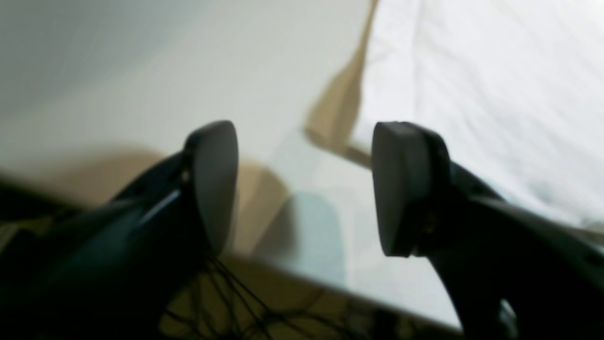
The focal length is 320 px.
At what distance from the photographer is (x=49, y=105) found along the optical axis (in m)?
0.140

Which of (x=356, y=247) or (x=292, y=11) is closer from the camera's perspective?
(x=356, y=247)

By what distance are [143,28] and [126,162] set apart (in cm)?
8.3

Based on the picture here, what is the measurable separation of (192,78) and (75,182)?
71 mm

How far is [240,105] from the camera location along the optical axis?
0.161 m

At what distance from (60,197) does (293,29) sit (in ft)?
0.488

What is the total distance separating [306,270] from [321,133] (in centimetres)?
6.8

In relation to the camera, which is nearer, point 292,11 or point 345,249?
point 345,249

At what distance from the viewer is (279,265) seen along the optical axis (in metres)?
0.128

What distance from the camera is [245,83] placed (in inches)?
6.61

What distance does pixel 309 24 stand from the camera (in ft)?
0.658

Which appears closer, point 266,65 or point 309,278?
point 309,278

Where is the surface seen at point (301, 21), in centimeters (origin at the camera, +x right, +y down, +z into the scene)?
(0.0, -9.5, 20.0)

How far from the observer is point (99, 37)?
16.3 centimetres

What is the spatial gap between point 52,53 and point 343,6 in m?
0.173

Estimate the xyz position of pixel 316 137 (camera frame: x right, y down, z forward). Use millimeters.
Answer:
(7, -17, 159)

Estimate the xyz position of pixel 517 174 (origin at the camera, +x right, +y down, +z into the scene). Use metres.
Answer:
(0.117, 0.002, 0.169)

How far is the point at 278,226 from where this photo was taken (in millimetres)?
135

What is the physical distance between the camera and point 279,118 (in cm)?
16.1

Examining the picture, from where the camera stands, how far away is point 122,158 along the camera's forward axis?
0.447ft

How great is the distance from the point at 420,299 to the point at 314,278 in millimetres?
45
